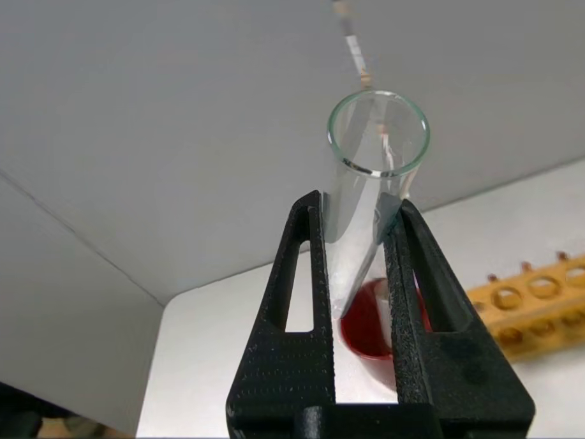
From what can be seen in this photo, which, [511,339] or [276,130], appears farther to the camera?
[276,130]

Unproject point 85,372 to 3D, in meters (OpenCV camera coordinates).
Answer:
(-0.402, 0.298, 0.823)

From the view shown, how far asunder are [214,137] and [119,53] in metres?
0.119

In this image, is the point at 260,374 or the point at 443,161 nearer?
the point at 260,374

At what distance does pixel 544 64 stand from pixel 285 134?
0.275 m

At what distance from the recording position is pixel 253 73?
403mm

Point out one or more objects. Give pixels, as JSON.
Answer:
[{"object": "emptied clear test tube", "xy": [368, 183]}]

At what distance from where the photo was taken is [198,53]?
15.31 inches

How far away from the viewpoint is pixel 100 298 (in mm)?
654

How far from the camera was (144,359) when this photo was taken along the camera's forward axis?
79.5cm

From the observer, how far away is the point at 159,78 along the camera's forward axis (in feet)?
1.335

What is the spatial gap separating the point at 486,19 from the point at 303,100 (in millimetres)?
187

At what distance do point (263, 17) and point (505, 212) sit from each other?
0.349 m

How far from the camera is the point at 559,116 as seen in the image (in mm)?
441

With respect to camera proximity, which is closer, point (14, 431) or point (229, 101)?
point (229, 101)

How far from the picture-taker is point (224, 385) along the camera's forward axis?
0.498 m

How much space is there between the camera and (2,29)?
0.374m

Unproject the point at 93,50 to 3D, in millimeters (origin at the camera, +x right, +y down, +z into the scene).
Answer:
(-182, -155, 387)
